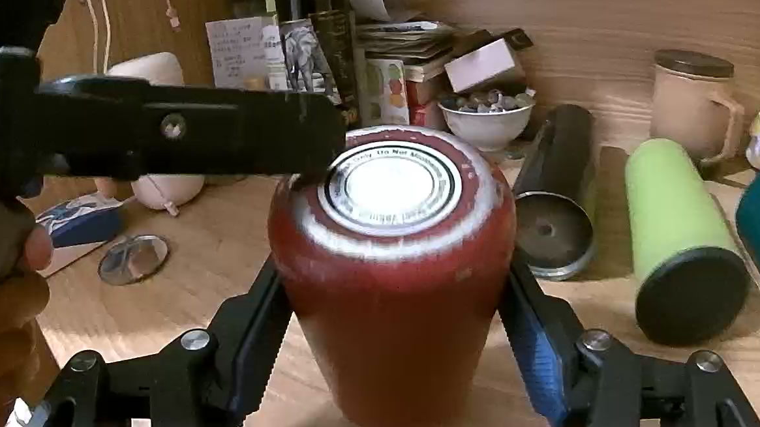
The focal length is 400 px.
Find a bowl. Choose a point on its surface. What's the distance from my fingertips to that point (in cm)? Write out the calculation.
Where the fingertips would meet: at (395, 272), depth ≈ 12.9 cm
Bowl: at (492, 130), depth ≈ 40.5 cm
Ahead = object depth - fingertip depth = 40.5 - 12.9 = 27.6 cm
Right of the fingertips ≈ 10.2 cm
Down from the fingertips ≈ -6.9 cm
Straight-line distance = √(ahead² + right² + down²) = √(27.6² + 10.2² + (-6.9)²) = 30.2 cm
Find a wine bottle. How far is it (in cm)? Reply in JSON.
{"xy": [314, 18], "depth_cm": 34.9}
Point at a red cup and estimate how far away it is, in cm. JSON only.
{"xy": [391, 253], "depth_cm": 7.9}
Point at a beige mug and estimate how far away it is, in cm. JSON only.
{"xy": [699, 113], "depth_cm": 28.9}
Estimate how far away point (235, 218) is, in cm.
35.0
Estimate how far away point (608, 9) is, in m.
0.380
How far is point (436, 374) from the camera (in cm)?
10.1
